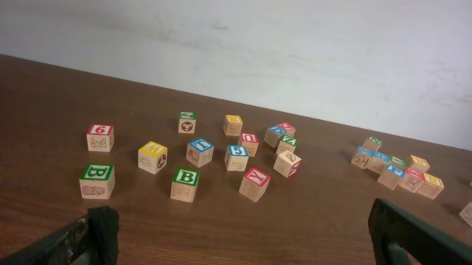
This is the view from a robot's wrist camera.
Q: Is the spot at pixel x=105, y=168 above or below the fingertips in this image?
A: above
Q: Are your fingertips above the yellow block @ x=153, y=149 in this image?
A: no
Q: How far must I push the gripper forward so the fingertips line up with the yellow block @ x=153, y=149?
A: 225 millimeters
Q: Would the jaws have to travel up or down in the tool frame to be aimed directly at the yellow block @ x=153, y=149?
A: down
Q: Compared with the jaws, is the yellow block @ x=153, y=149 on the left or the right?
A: left
